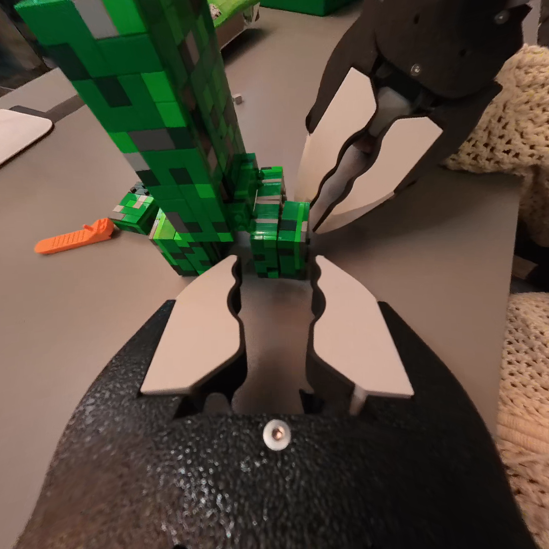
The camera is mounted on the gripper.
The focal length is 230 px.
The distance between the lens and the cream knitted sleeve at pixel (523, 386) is seventeen centimetres.
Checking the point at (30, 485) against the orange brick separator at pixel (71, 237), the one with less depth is the point at (30, 485).
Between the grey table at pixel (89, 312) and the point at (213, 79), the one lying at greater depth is the grey table at pixel (89, 312).
